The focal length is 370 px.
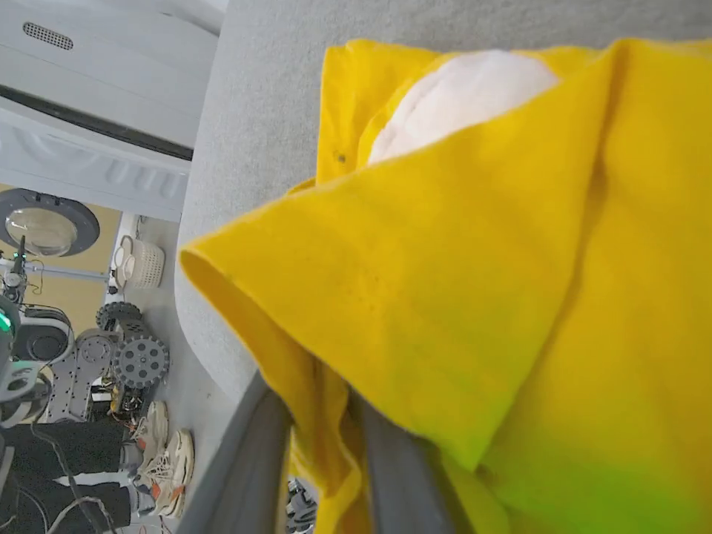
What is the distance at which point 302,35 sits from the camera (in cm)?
21.6

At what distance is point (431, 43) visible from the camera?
14.2cm

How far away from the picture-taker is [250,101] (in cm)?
25.7

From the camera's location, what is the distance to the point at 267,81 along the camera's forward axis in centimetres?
24.1

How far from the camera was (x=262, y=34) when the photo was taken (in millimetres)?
255

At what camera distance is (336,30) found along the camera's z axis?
7.51 inches

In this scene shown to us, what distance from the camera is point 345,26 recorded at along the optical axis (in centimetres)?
18.5
